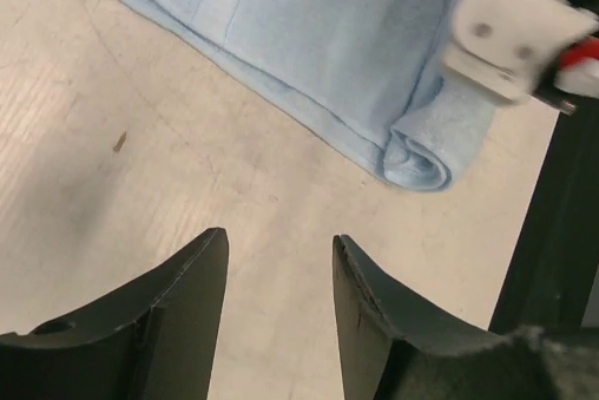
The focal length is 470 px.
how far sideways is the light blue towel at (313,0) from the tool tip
right 15 millimetres
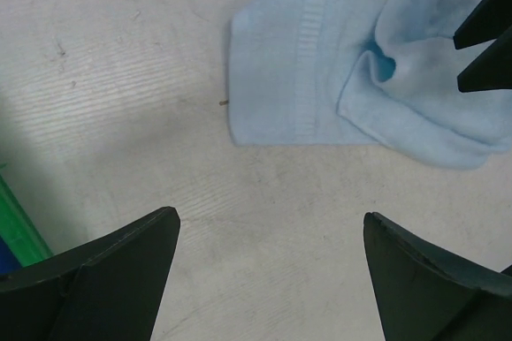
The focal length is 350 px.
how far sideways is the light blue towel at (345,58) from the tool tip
right 64 millimetres
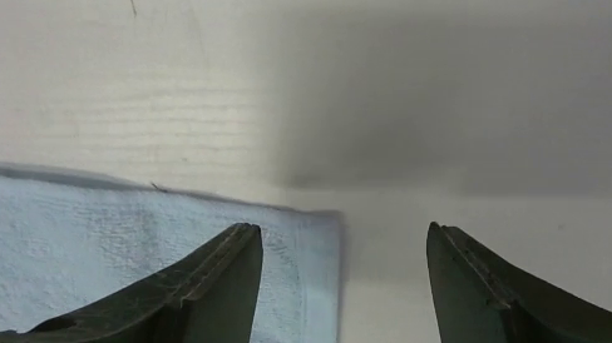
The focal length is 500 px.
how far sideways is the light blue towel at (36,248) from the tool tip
left 113 millimetres
